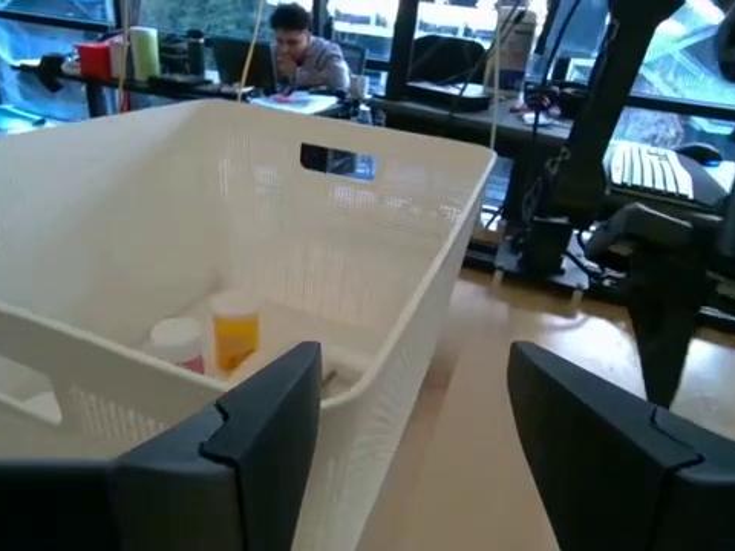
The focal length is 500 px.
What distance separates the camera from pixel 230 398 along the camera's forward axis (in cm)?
7.6

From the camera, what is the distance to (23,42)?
3.852m

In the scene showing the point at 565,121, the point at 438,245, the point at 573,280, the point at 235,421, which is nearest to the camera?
the point at 235,421

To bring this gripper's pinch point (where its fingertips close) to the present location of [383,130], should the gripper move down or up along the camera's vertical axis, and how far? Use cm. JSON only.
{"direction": "up", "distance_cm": 15.1}

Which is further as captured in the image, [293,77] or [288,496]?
[293,77]

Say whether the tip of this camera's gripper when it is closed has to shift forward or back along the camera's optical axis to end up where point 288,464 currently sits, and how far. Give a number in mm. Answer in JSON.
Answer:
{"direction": "back", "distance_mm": 29}

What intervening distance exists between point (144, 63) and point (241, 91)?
19.73 inches

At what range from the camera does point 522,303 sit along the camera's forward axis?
0.642 metres

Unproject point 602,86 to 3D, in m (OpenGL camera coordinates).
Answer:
(0.268, 0.216, -0.572)

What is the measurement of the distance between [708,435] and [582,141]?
61.0 cm

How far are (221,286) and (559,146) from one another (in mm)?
674

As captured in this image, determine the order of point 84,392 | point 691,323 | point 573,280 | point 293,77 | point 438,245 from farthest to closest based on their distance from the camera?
point 293,77 → point 573,280 → point 438,245 → point 691,323 → point 84,392

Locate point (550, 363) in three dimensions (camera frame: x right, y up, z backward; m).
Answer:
(0.034, -0.016, -0.093)

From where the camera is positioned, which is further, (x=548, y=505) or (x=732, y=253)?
(x=732, y=253)

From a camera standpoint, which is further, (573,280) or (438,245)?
(573,280)

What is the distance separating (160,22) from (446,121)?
3.308 m

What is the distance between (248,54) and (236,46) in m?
0.102

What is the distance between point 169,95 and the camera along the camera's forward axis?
1.962m

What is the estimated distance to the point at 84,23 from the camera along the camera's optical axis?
3692 millimetres

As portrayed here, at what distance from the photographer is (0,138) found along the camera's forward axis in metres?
0.302

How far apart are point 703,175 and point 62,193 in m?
1.143

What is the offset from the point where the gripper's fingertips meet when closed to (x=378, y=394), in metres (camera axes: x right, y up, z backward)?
(-0.004, -0.020, -0.057)

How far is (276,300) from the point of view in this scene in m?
0.558

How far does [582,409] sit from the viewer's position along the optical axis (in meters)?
0.074

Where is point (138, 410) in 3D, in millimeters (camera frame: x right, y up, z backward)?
(-69, -41, -147)

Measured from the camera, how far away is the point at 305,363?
0.301 ft

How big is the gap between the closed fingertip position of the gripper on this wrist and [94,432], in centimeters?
11.8
